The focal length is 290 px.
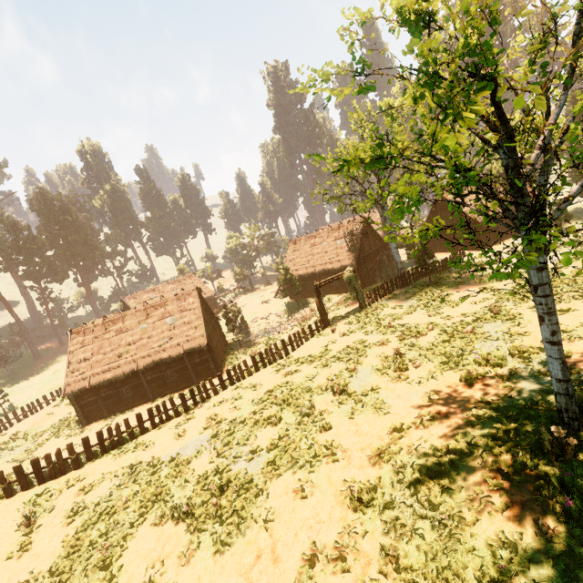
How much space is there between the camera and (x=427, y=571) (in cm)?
571

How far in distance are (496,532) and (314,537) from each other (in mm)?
4213

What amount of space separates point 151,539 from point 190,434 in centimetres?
524

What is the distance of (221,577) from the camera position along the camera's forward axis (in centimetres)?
758

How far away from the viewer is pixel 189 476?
457 inches

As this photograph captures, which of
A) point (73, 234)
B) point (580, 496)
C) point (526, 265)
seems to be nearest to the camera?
point (526, 265)

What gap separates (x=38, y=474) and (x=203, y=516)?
9626 millimetres

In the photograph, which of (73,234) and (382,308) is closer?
(382,308)

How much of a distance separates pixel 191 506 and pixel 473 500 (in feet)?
28.5

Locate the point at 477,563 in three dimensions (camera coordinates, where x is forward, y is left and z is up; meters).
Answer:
(5.48, -3.50, -5.11)

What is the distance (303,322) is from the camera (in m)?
32.9

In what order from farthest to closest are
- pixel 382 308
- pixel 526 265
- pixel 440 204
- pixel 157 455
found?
pixel 440 204 → pixel 382 308 → pixel 157 455 → pixel 526 265

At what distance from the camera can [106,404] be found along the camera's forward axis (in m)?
25.3

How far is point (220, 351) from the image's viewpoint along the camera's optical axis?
30625 mm

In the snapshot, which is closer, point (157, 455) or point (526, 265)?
point (526, 265)

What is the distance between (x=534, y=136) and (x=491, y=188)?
9.35ft

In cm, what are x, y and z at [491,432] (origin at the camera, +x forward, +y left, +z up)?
(780, -535, -377)

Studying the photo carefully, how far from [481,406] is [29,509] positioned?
56.5 ft

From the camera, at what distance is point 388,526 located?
22.7ft

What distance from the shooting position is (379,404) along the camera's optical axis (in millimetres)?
11273

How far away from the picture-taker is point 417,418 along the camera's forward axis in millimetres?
9758

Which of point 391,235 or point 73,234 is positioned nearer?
point 391,235

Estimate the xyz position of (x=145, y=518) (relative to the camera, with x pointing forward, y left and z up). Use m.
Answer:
(10.47, 5.25, -8.16)
